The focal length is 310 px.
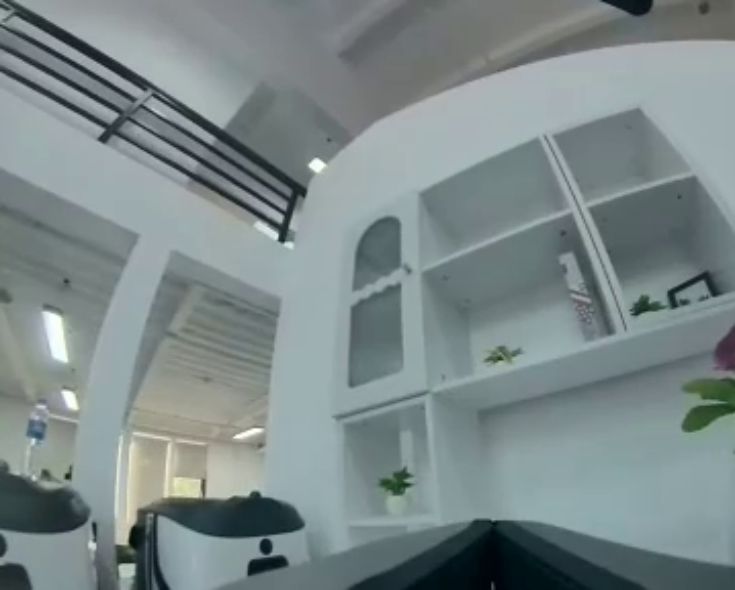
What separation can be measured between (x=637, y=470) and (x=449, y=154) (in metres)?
1.543

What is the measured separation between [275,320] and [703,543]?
287.4cm

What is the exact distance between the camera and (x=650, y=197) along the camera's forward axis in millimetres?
486

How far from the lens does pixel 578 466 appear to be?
0.532 meters

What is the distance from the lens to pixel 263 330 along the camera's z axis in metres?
2.853

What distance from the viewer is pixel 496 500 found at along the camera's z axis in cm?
64.3

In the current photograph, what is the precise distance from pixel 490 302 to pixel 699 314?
0.581 m

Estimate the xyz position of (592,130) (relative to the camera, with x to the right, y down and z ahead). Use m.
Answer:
(0.546, -0.486, 0.672)

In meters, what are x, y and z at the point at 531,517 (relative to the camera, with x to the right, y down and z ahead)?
(0.372, 0.545, 0.554)

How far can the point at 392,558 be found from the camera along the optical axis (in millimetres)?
68

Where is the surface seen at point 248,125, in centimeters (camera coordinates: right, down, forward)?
(-147.7, -200.1, 379.0)

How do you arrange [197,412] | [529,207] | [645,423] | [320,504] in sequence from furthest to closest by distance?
1. [197,412]
2. [320,504]
3. [529,207]
4. [645,423]

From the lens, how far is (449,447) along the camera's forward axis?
0.572 metres

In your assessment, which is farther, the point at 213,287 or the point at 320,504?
the point at 213,287

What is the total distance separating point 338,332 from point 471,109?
4.840 ft

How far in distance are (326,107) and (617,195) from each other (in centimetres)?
381.6

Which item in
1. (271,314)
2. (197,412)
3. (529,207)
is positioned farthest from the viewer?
(197,412)

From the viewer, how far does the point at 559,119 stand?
108.5 centimetres

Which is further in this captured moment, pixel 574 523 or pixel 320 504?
pixel 320 504

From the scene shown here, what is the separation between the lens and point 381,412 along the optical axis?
0.671m

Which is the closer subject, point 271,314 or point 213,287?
point 213,287

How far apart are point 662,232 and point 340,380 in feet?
2.950

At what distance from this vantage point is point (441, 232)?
97.2 cm
